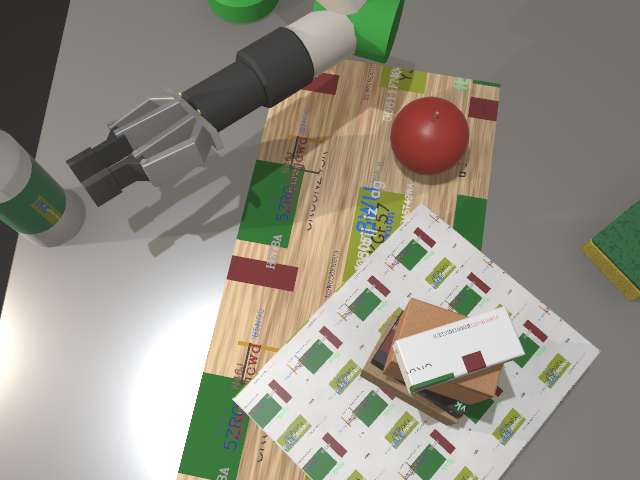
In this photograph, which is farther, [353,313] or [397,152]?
[397,152]

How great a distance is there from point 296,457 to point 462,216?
0.295m

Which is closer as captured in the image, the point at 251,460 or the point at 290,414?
the point at 290,414

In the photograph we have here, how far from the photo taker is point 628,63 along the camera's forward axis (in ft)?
2.294

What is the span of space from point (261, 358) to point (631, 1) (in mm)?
585

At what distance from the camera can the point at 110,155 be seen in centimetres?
52.1

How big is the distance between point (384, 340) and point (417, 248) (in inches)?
4.66

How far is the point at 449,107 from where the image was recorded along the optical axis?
0.604 metres

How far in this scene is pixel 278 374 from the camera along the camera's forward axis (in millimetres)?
514

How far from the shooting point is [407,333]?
1.281 feet

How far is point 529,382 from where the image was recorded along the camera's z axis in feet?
1.672

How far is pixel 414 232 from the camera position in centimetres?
55.3

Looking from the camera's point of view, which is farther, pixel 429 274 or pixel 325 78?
pixel 325 78

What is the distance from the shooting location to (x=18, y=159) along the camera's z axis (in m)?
0.514

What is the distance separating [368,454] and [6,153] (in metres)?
0.375

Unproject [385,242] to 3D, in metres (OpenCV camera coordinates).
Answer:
(0.058, 0.002, 0.550)

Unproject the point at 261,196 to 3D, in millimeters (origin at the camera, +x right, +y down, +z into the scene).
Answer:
(-61, -45, 650)
